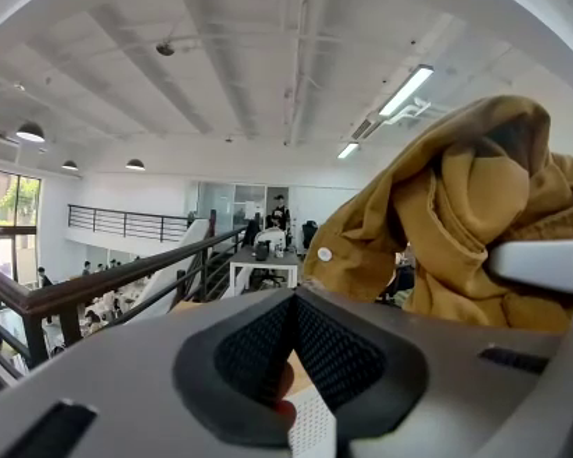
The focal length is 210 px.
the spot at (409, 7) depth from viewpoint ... 1.21 metres
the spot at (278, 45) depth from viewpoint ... 2.16 metres
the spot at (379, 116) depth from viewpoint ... 2.76 metres
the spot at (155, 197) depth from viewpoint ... 5.75 metres
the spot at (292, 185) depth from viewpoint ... 5.94 metres
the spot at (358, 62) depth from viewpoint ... 2.27 metres
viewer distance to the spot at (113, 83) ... 2.73 metres
